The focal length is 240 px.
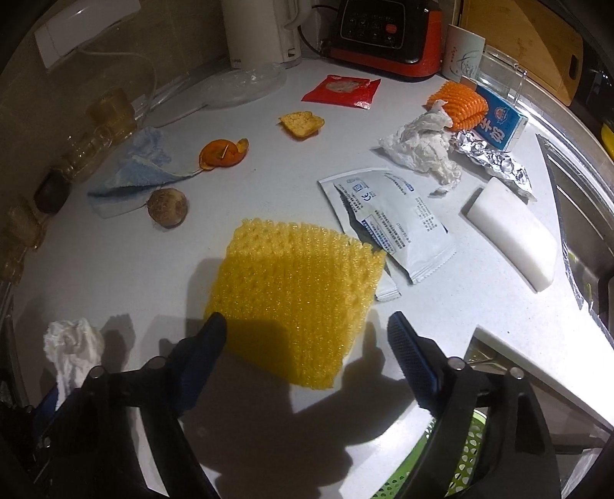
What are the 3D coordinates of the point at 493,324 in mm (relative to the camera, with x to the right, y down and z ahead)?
(134, 51, 124)

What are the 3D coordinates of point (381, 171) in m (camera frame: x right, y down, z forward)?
(0.065, -0.070, 0.188)

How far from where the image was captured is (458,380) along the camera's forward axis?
5.7cm

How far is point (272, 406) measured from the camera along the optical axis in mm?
114

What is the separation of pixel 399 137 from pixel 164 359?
0.243 meters

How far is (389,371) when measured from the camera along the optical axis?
0.393 feet

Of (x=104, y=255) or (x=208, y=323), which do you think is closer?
(x=208, y=323)

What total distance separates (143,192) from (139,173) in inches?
1.00

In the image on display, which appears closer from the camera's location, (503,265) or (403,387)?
(403,387)

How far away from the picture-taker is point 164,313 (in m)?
0.144

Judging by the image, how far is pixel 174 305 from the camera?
147mm

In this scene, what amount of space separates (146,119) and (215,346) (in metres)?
0.448

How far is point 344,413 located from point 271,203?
157 millimetres

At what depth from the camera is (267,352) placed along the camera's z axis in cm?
12.0

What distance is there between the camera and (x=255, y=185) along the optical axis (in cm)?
19.5

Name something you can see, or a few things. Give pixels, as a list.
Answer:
- milk carton (498, 119)
- yellow foam net (296, 303)
- green basket (471, 461)

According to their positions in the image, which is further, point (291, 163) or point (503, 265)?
point (291, 163)

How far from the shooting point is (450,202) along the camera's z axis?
0.576 ft
